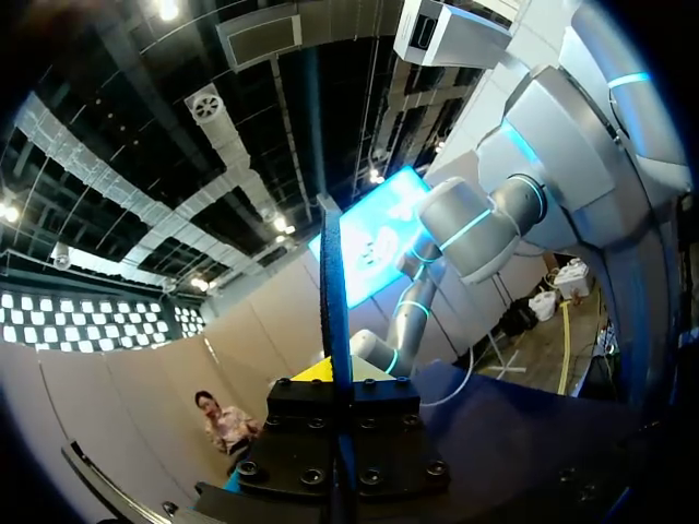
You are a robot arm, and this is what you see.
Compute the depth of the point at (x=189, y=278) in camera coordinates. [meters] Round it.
~6.82 meters.
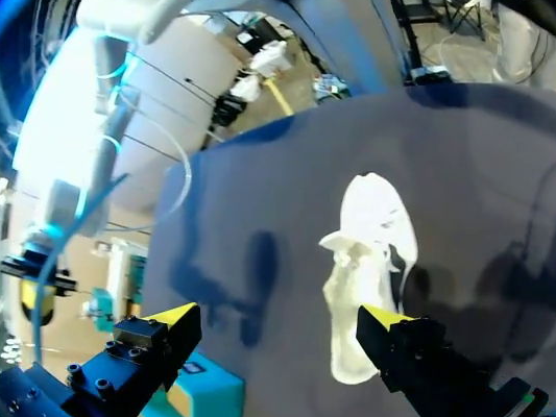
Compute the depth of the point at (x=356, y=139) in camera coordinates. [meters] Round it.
~0.40 meters.
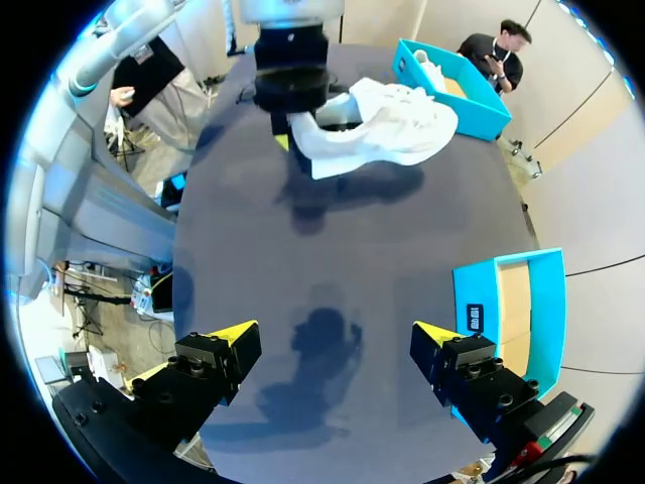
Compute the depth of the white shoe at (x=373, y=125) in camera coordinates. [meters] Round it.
~0.24 meters.
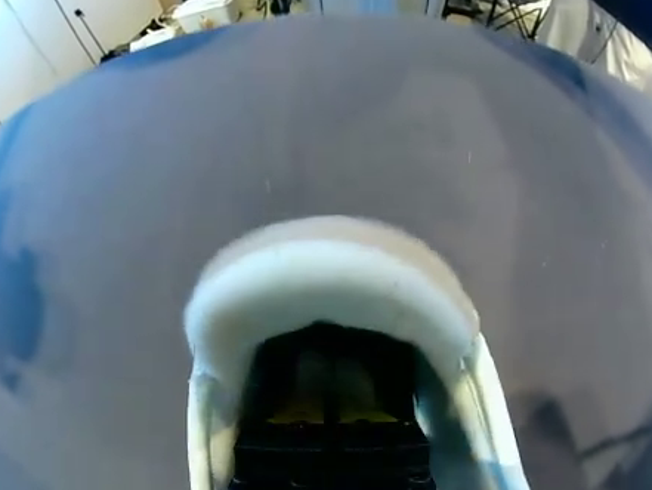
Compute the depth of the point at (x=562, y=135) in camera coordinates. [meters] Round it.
~0.20 meters.
